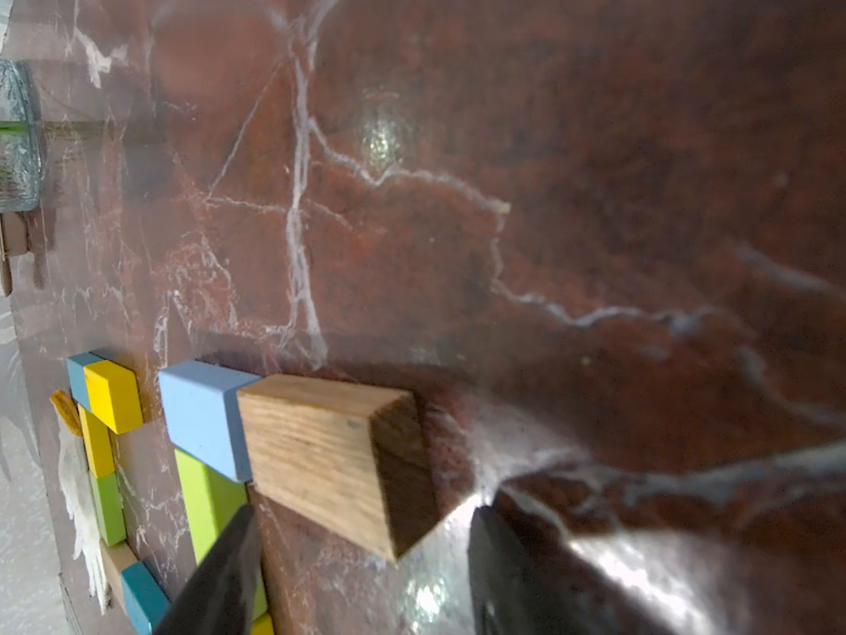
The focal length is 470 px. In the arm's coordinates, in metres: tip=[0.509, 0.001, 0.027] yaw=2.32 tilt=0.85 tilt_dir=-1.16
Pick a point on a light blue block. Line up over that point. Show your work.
Light blue block: at (204, 418)
Going straight down, the gripper lands at: (388, 508)
Error right in the image ≈ -0.084 m
Error up in the image ≈ -0.016 m (measured in the arm's xy plane; from this camera angle, the point appears above the landing spot)
Image right, in the arm's axes = (cos(yaw), sin(yaw)) = (cos(2.32), sin(2.32)) = (-0.681, 0.732)
Image up, in the arm's axes = (-sin(yaw), cos(yaw)) = (-0.732, -0.681)
Move = error right × image right + error up × image up = -0.084 × (-0.681, 0.732) + (-0.016) × (-0.732, -0.681) = (0.069, -0.051) m
Target = tip + move = (0.509, 0.001) + (0.069, -0.051) = (0.578, -0.050) m
Distance to move = √(0.069² + (-0.051)²) = 0.086 m
Lined up before moving (within 0.02 m)? 0.086 ≥ 0.02, so no
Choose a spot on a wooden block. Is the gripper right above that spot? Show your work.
Wooden block: at (333, 459)
Going straight down, the gripper lands at: (388, 508)
Error right in the image ≈ -0.015 m
Error up in the image ≈ 0.004 m
Image right, in the arm's axes = (cos(yaw), sin(yaw)) = (cos(2.32), sin(2.32)) = (-0.681, 0.732)
Image up, in the arm's axes = (-sin(yaw), cos(yaw)) = (-0.732, -0.681)
Move = error right × image right + error up × image up = -0.015 × (-0.681, 0.732) + 0.004 × (-0.732, -0.681) = (0.007, -0.014) m
Target = tip + move = (0.509, 0.001) + (0.007, -0.014) = (0.516, -0.013) m
Distance to move = √(0.007² + (-0.014)²) = 0.016 m
Lined up (within 0.02 m)? 0.016 < 0.02, so yes
